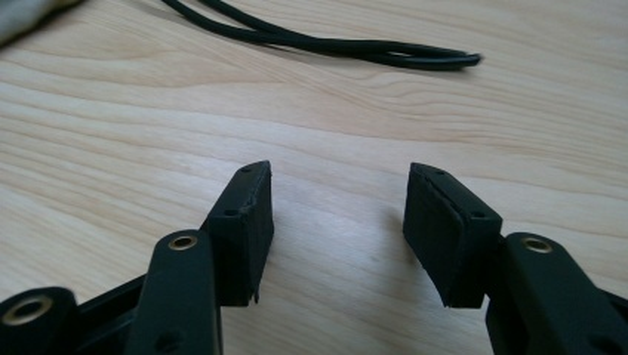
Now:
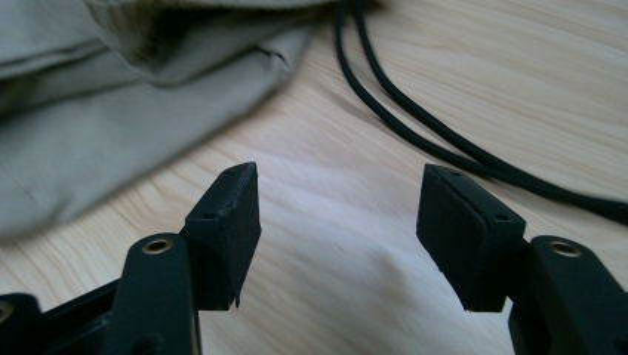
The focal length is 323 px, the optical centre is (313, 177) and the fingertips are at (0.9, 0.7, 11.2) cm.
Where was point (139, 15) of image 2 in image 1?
out of view
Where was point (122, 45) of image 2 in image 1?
out of view
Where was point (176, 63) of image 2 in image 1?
out of view
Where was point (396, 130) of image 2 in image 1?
[195, 22]
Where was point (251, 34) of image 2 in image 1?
out of view
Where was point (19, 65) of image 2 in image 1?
out of view
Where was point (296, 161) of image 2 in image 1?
[94, 59]
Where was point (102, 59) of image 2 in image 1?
out of view
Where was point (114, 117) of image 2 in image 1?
out of view
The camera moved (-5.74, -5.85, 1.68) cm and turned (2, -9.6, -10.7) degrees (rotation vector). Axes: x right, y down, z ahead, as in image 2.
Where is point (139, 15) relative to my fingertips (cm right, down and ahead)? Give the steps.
Same point in image 1: out of view, so can't triangulate
Depth ≈ 15.8 cm
Right of the camera = (x − centre x) × depth / focal length = (139 − 313) × 15.8 / 323 = -8.5 cm
Down from the camera = (y − centre y) × depth / focal length = (15 − 177) × 15.8 / 323 = -7.9 cm
Offset = (right, down, depth) − fingertips = (-8.5, -7.9, 15.8) − (0.9, 0.7, 11.2) = (-9.4, -8.6, 4.6) cm
Between the fingers? no
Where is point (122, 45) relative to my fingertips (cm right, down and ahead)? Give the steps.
Same point in image 1: out of view, so can't triangulate
Depth ≈ 16.1 cm
Right of the camera = (x − centre x) × depth / focal length = (122 − 313) × 16.1 / 323 = -9.5 cm
Down from the camera = (y − centre y) × depth / focal length = (45 − 177) × 16.1 / 323 = -6.6 cm
Offset = (right, down, depth) − fingertips = (-9.5, -6.6, 16.1) − (0.9, 0.7, 11.2) = (-10.4, -7.3, 4.9) cm
Between the fingers? no
